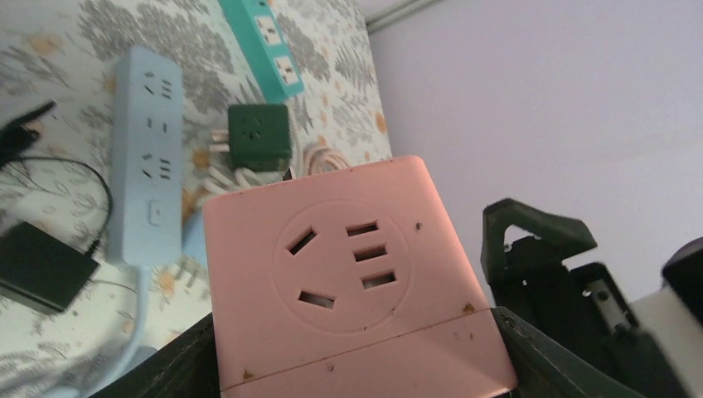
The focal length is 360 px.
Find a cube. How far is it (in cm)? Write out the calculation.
Location: (348, 274)
Edges: (212, 300), (474, 274)
Size in pixels = sqrt((474 - 212)^2 + (300 - 274)^2) = 263 px
True size ≈ 6.0 cm
Distance = focal length * true size / size in pixels = 360 * 6.0 / 263 = 8.2 cm
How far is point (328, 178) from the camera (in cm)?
9.4
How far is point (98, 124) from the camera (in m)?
0.271
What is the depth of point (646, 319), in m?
0.182
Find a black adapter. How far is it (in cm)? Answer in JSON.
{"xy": [37, 264], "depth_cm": 20.3}
